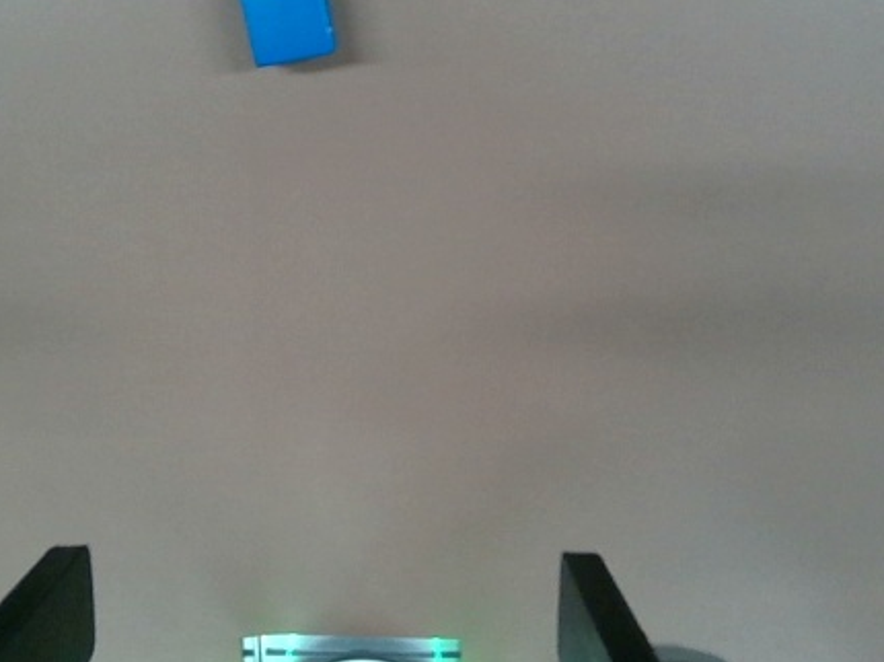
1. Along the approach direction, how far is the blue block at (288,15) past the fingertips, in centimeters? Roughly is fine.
34 cm or so.
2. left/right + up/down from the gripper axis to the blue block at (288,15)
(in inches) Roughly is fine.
You'd move 2 in left and 7 in up.
